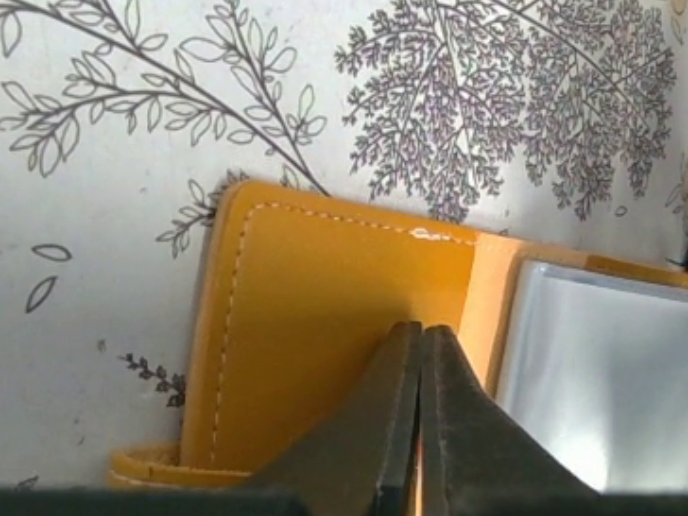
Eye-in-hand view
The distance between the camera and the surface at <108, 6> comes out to 4.3 in.
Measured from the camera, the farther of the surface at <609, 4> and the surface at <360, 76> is the surface at <609, 4>.
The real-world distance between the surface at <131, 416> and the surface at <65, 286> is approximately 0.9 in.
